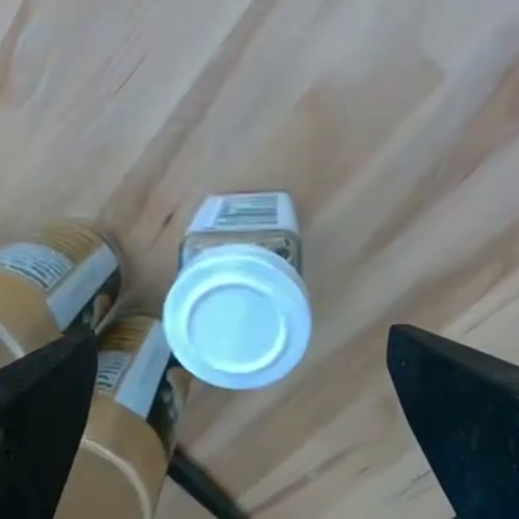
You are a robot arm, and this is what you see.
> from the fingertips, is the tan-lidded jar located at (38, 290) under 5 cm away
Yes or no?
no
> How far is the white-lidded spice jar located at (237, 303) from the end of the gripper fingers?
27 mm
